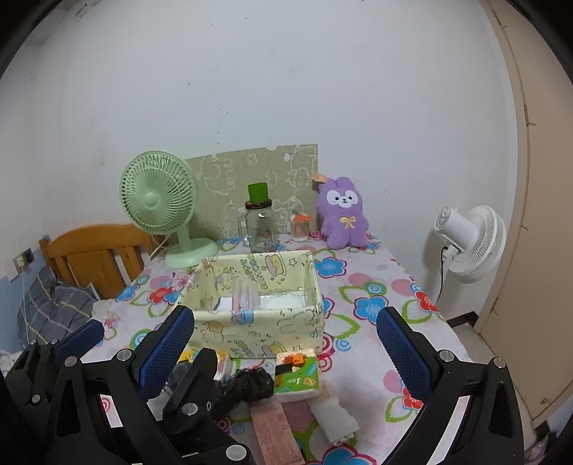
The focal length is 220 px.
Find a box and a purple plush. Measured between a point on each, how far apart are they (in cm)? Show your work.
Box: pixel (249, 333), depth ≈ 25.8 cm
Purple plush: pixel (339, 204), depth ≈ 58.2 cm
Offset across the image ≈ 29.3 cm
Depth offset = 58.2 - 25.8 = 32.4 cm
Total distance = √(offset across the image² + depth offset²) = √(29.3² + 32.4²) = 43.7 cm
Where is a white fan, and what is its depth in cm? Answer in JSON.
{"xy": [474, 252], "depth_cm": 51.5}
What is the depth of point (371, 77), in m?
0.510
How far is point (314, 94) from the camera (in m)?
0.545
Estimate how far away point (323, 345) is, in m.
0.303
